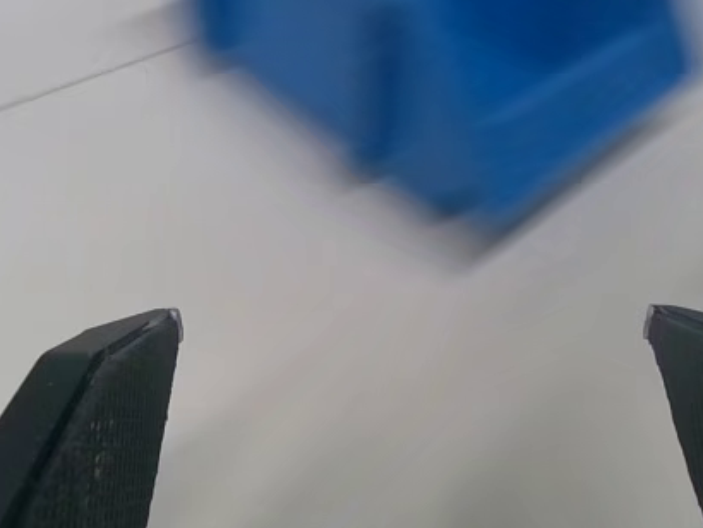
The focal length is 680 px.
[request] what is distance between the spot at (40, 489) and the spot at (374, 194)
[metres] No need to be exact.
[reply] 0.17 m.
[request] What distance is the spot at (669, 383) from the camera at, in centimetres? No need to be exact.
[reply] 10 cm.
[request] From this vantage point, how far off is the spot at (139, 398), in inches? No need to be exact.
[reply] 3 in.
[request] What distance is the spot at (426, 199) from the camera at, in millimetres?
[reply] 221 mm.
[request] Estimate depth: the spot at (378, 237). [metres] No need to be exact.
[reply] 0.21 m.
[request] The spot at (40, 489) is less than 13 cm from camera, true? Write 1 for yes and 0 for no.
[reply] 1
